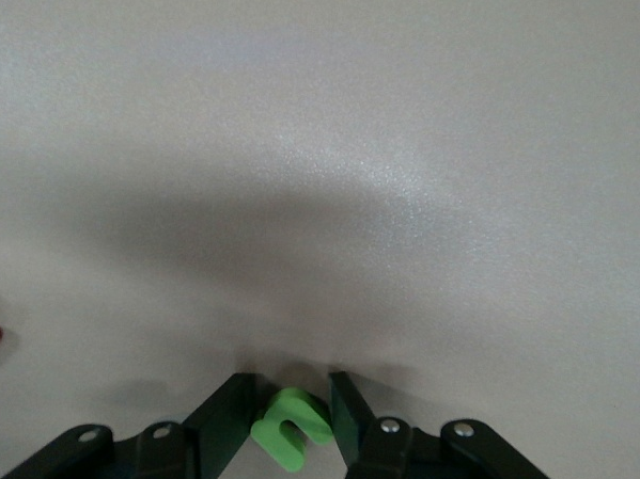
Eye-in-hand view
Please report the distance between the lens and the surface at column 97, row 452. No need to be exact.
4 in.
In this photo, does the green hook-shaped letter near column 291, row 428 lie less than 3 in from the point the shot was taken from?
No.
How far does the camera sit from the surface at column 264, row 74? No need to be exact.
5 in.
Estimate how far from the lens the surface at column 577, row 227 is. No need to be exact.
6 in.
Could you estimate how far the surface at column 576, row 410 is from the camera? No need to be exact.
6 in.
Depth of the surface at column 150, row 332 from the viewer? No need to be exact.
6 in.
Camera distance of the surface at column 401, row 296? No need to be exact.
6 in.
